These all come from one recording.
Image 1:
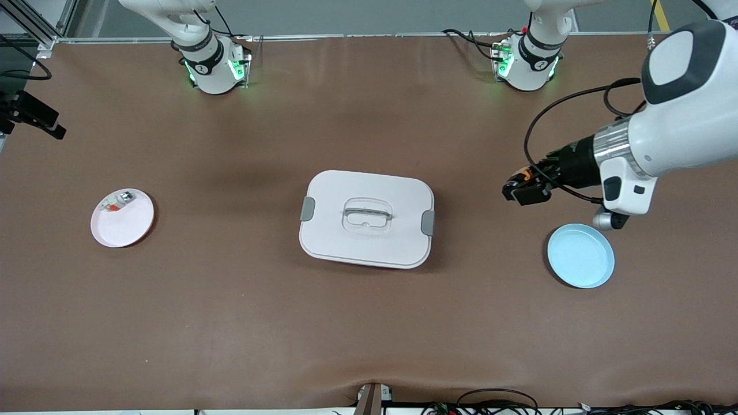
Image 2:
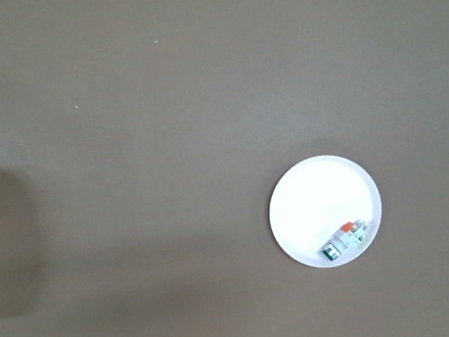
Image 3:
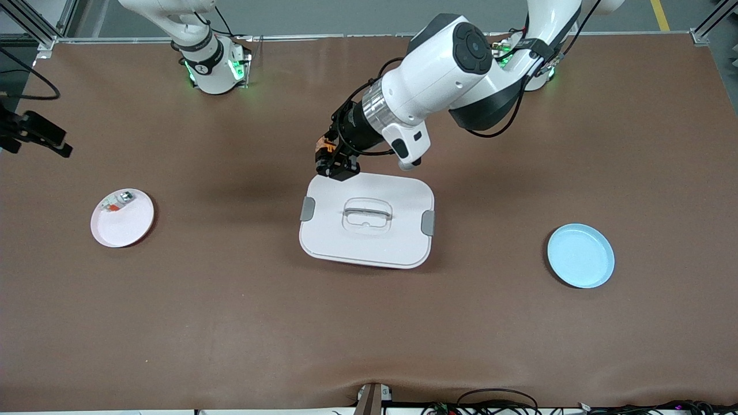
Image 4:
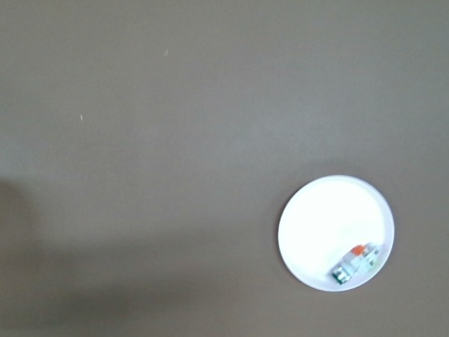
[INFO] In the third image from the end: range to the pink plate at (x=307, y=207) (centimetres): 63
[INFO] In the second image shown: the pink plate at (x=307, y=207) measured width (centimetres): 19
